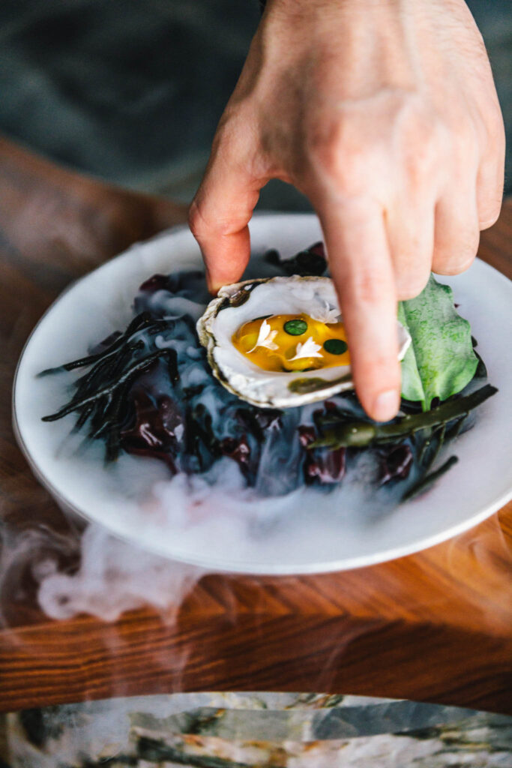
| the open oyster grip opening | 5.8 centimeters |
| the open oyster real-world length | 9.2 centimeters |
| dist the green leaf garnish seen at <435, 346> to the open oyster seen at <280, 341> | 6.8 centimeters |
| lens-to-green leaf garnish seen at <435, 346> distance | 40.4 centimeters |
